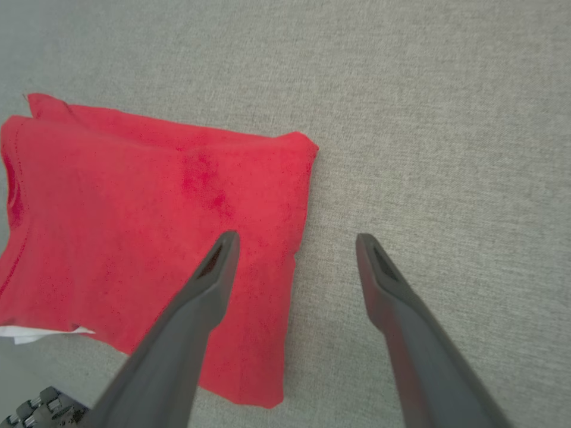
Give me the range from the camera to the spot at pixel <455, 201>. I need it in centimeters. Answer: Maybe 15.8 cm.
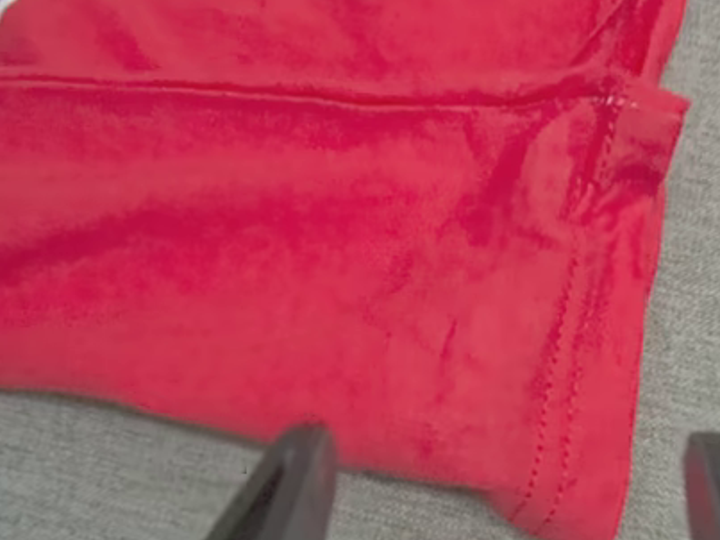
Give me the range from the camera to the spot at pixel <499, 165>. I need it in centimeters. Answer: Maybe 17.4 cm.
